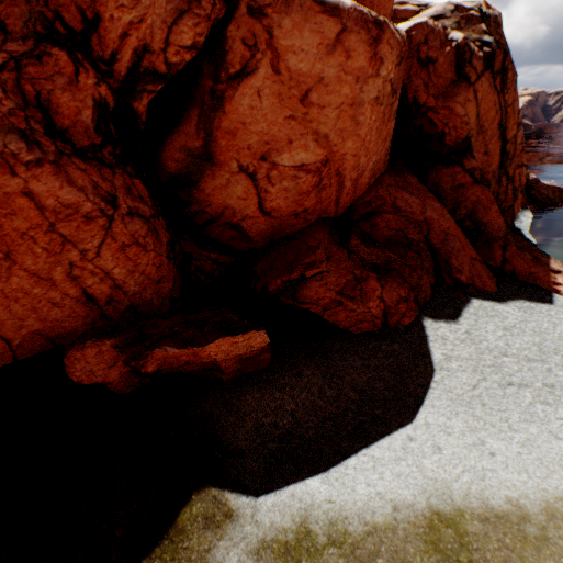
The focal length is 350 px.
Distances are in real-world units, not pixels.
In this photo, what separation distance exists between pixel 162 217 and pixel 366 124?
10.2 m

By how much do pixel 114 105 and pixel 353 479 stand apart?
48.0 ft

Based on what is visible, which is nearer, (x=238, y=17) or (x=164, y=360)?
(x=164, y=360)

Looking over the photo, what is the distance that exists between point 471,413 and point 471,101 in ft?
62.1

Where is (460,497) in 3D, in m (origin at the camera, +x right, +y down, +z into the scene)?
(4.62, 5.64, 9.15)

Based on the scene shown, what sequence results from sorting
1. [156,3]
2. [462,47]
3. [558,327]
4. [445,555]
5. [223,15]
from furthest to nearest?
[462,47] > [558,327] > [223,15] > [156,3] > [445,555]

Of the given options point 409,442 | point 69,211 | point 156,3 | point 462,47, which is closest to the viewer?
point 409,442

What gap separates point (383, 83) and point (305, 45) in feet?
13.3

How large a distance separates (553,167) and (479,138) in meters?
42.6

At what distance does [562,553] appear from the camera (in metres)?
8.14

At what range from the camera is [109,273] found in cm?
1232

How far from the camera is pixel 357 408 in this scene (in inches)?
454

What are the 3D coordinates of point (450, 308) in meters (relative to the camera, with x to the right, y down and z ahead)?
(7.37, 1.25, 15.81)

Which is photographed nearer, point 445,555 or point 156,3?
point 445,555

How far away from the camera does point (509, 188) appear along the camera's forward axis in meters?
28.4

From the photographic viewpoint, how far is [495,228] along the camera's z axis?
21.4 meters

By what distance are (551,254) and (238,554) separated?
28596 mm

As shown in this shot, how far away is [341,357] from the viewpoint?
42.6 feet

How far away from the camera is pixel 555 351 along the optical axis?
15.2m

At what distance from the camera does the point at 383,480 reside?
9.53 m

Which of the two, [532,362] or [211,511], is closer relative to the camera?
[211,511]

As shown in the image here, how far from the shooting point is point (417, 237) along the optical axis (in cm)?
1653

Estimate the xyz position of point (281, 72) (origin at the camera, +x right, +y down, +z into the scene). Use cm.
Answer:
(-5, -867, 1510)
